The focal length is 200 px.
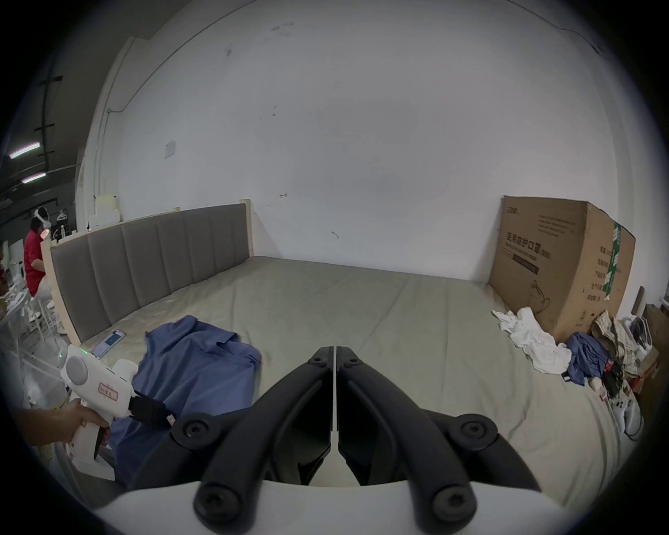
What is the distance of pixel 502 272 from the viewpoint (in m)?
0.775

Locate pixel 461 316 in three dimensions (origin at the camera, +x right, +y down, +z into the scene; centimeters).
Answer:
(46.0, 17.4, 61.1)

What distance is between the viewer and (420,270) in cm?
104.2

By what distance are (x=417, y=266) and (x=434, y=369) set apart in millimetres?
721

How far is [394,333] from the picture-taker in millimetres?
542

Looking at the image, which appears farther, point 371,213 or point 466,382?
point 371,213

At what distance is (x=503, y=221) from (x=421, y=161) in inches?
21.54

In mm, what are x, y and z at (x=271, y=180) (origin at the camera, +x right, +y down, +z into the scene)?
(-391, -550, 1123)

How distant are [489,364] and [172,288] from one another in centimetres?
121.5

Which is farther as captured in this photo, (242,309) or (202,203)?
(202,203)

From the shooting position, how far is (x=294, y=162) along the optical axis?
1050 mm

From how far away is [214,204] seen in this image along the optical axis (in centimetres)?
130.2

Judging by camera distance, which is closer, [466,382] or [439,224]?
[466,382]

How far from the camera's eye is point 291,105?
3.040ft

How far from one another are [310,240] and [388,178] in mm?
571

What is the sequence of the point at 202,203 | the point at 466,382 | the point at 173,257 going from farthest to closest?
1. the point at 202,203
2. the point at 173,257
3. the point at 466,382

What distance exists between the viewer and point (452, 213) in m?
0.895

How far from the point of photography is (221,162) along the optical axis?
117.4cm

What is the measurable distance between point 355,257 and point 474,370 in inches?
33.38

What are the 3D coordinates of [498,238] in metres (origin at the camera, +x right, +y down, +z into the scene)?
(0.902, -0.162, 0.840)

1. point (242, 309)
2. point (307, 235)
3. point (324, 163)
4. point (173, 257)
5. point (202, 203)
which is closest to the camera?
point (242, 309)

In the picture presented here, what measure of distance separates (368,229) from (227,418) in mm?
1065

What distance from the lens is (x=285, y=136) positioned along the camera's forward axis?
1007 mm
